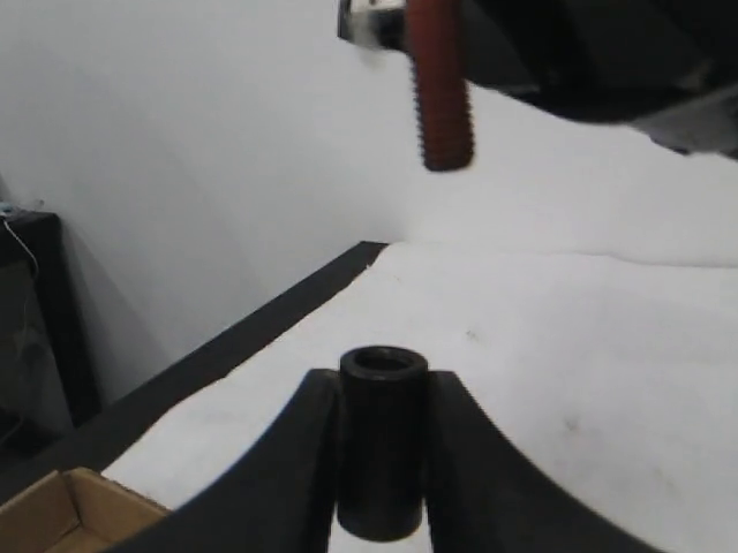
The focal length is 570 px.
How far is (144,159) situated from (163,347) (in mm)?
406

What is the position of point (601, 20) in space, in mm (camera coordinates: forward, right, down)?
(122, 49, -49)

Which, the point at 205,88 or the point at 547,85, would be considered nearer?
the point at 547,85

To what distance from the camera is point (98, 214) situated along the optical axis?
3.583ft

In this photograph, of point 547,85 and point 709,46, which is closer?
point 709,46

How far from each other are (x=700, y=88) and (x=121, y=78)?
94.8 centimetres

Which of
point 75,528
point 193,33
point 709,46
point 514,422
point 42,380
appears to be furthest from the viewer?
point 42,380

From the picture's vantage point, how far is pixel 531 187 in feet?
2.24

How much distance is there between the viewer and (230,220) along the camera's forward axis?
92.8cm

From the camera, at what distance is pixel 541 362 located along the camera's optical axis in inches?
19.54

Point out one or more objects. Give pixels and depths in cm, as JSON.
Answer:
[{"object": "black sleeve", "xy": [383, 455], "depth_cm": 10.8}]

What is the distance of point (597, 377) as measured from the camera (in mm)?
469

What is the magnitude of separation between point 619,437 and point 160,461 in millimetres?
332

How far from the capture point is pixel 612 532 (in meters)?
0.06

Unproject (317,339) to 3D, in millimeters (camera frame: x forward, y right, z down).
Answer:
(573, -53, 88)

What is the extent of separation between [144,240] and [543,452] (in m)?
0.86

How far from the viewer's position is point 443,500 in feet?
0.31

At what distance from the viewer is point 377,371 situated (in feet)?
0.36
